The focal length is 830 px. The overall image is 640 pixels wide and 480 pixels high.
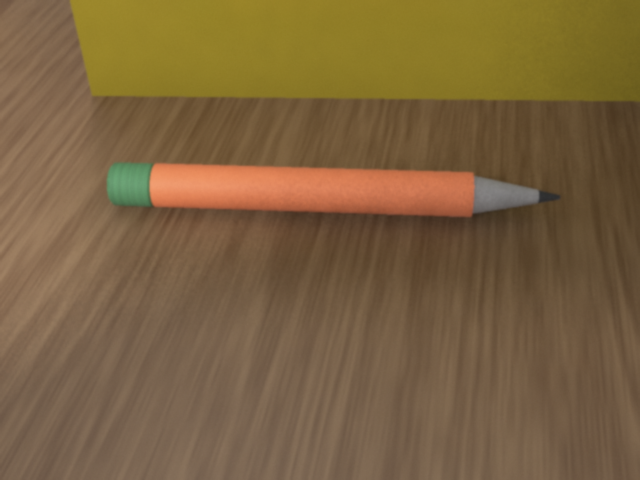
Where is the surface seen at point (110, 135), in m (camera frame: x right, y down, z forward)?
(-0.078, -0.039, 0.309)

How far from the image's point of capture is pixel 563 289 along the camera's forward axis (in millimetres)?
242

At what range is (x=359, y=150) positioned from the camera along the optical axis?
298mm

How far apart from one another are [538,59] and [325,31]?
0.080 meters

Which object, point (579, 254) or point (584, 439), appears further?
point (579, 254)

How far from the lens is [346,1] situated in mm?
299

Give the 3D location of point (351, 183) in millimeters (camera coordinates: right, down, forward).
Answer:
(10, -18, 261)

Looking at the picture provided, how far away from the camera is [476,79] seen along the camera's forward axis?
31.6 centimetres

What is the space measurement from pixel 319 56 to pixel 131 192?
0.308ft

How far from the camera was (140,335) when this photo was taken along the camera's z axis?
23.2 centimetres

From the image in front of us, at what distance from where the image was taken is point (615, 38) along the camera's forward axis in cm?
30.2

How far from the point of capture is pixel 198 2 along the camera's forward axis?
0.302 meters

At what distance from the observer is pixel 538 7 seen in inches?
11.66

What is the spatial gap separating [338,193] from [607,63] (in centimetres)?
12.3

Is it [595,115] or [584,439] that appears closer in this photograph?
[584,439]

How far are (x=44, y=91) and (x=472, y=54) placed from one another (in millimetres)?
170

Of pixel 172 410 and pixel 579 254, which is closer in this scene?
pixel 172 410
